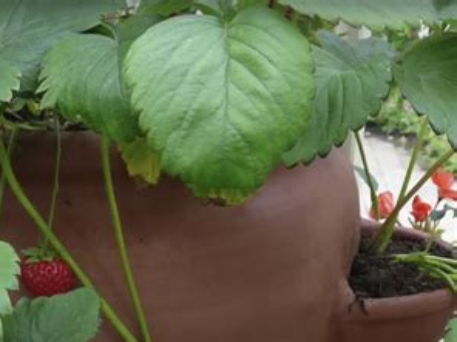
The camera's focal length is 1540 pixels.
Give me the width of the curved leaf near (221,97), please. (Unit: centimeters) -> 7.4
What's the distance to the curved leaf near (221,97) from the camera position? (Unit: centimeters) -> 63.4
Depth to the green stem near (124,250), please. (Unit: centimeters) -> 77.2
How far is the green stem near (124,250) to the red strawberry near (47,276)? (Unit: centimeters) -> 4.1
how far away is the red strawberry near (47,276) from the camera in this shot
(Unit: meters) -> 0.765
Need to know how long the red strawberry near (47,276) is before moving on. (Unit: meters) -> 0.027
